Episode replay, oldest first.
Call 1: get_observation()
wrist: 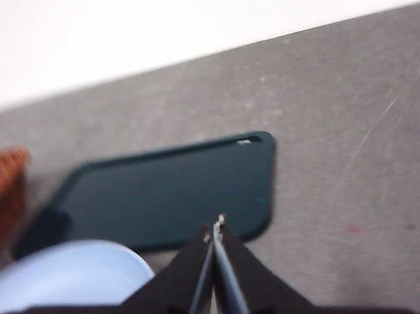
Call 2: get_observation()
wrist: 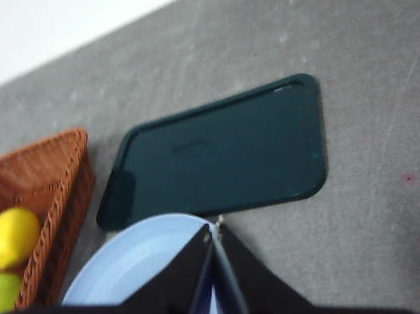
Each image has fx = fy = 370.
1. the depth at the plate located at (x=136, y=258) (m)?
0.38 metres
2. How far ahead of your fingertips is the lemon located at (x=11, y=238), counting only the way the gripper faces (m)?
0.25 metres
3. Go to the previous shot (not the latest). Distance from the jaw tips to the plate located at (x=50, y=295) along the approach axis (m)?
0.15 metres
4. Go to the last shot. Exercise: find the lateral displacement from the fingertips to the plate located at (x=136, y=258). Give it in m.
left 0.08 metres
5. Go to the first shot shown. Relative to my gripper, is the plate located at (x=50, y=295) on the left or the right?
left
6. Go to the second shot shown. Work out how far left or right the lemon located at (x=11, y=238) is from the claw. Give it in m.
left 0.22 metres
